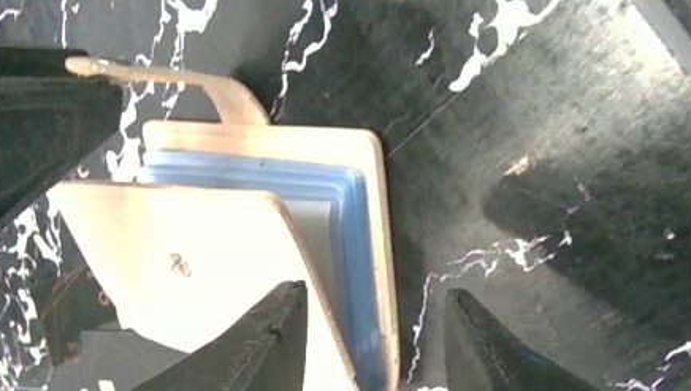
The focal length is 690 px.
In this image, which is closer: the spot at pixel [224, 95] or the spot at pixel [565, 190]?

The spot at pixel [565, 190]

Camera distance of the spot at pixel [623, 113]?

13.9 cm

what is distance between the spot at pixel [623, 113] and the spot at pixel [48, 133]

13.1 cm

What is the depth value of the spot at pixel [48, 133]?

16.7 cm

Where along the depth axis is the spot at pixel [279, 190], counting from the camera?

18.8 cm

